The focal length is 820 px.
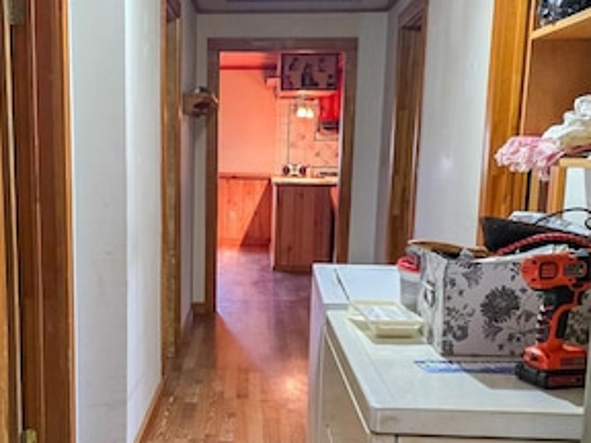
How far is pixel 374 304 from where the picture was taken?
1.84 meters

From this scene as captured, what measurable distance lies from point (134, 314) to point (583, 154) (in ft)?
6.02

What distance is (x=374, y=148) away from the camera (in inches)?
258

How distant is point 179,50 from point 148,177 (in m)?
1.61

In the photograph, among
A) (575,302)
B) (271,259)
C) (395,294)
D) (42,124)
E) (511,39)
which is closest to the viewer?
(575,302)

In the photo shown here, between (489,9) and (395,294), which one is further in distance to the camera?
(489,9)

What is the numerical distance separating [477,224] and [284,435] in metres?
1.24

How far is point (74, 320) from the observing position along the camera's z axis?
2916mm

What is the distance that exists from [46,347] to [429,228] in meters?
2.45

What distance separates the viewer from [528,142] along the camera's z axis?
2.36 metres

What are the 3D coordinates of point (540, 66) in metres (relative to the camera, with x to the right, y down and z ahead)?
(0.67, -0.42, 2.44)

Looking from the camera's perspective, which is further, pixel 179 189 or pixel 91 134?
pixel 179 189

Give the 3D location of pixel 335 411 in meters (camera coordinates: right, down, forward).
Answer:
(0.08, 0.37, 1.58)

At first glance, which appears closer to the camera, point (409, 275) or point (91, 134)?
point (409, 275)

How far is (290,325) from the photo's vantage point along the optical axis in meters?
6.07

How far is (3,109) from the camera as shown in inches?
99.3

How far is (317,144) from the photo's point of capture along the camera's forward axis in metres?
10.4

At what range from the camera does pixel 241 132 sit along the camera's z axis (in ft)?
35.2

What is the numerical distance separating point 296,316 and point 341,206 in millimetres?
940

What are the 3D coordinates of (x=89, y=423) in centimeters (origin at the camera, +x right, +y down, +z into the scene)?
(-79, 77, 301)

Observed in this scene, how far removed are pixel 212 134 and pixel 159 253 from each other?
2352 mm

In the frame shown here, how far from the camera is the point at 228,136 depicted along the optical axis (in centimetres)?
1069

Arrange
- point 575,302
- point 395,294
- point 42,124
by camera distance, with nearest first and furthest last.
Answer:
point 575,302, point 395,294, point 42,124
